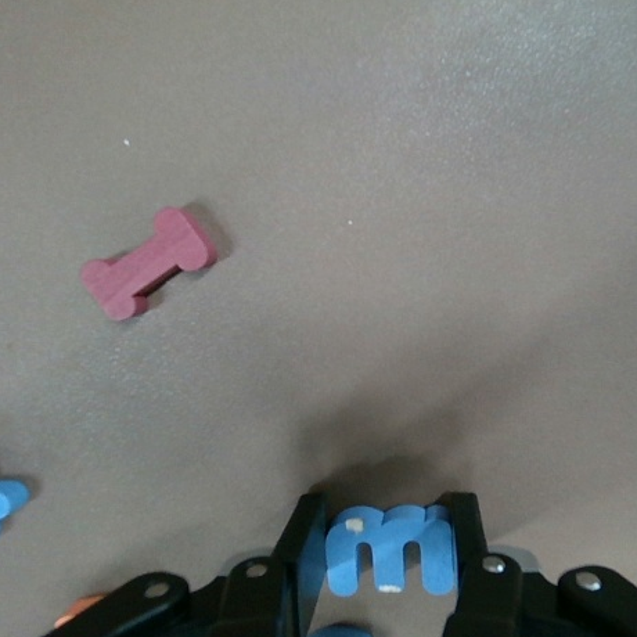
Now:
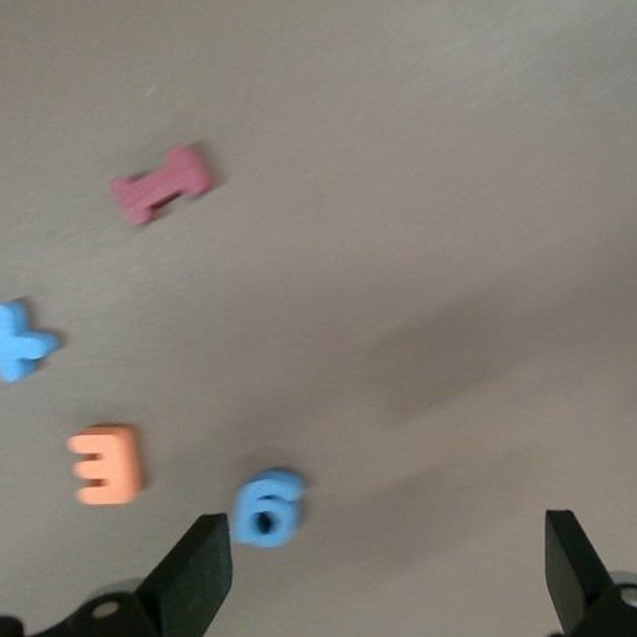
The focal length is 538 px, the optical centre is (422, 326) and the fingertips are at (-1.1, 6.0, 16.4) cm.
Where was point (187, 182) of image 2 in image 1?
[185, 254]
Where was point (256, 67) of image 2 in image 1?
[263, 92]
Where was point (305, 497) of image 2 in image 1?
out of view
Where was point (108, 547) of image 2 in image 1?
out of view
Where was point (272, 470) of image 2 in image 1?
[332, 625]
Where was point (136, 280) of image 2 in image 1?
[127, 395]
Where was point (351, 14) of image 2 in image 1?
[378, 11]
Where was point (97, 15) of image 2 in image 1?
[49, 54]
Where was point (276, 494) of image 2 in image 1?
out of view
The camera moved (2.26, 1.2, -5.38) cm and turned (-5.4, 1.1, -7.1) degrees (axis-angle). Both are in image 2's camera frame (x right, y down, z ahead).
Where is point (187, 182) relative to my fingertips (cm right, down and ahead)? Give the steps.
In image 1: (185, 254)
Lens distortion: small, but the shift is too small to rely on once the turn is undone
Estimated depth ≈ 18.4 cm
Right of the camera = (x - centre x) × depth / focal length = (187 - 422) × 18.4 / 538 = -8.0 cm
Down from the camera = (y - centre y) × depth / focal length = (182 - 326) × 18.4 / 538 = -4.9 cm
Offset = (right, down, depth) - fingertips = (-8.0, -4.9, 18.4) - (-1.1, 6.0, 16.4) = (-6.9, -10.9, 2.0) cm
Between the fingers? no
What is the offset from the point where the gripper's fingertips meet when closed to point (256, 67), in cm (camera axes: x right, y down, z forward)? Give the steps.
In image 1: (263, 92)
Lens distortion: small
Without the rotation = (263, 92) rotated by (5.4, -1.1, 7.1) degrees = (279, 8)
Shift in y = 8 - 67 = -59 px
Pixels from centre = 8 - 326 = -318 px
Depth = (focal length × move down - pixels from centre × move ahead) / shift = (538 × 1.2 - (-318) × (-5.38)) / (-59) = (645.6 - 1710.84) / (-59) = -1065.24 / (-59) = 18.1 cm
Right of the camera = (x - centre x) × depth / focal length = (256 - 422) × 18.1 / 538 = -5.6 cm
Down from the camera = (y - centre y) × depth / focal length = (67 - 326) × 18.1 / 538 = -8.7 cm
Offset = (right, down, depth) - fingertips = (-5.6, -8.7, 18.1) - (-1.1, 6.0, 16.4) = (-4.5, -14.7, 1.7) cm
Between the fingers? no
